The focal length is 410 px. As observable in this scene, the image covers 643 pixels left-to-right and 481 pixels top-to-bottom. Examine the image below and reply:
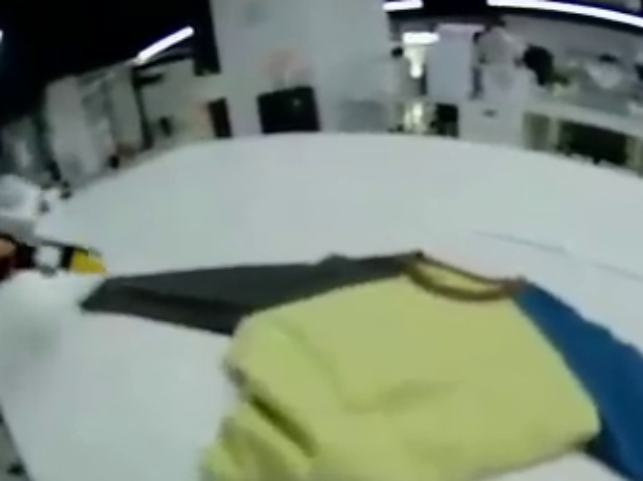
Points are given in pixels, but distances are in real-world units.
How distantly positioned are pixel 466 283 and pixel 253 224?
0.38m

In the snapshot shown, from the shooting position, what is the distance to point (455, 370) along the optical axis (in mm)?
291

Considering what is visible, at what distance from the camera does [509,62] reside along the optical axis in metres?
3.77

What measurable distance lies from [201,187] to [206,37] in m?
2.68

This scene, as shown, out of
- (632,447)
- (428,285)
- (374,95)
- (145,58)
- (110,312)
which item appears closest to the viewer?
(632,447)

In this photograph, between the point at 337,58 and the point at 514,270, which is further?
the point at 337,58

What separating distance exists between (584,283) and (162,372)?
1.527 feet

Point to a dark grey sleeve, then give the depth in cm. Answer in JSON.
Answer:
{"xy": [220, 289], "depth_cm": 47.9}

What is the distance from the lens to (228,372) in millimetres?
339

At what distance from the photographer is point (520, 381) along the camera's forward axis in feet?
0.88

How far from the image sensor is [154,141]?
17.938ft

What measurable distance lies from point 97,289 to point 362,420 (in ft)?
1.62

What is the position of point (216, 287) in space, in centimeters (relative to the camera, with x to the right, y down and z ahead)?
(-12.9, 5.4, 48.5)

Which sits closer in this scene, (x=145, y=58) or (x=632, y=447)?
(x=632, y=447)

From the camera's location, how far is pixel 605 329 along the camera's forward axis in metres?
0.31

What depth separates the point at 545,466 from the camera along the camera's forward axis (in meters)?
0.20

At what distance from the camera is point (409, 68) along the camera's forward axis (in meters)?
2.59

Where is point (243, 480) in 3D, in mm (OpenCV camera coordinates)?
(-54, 151, 224)
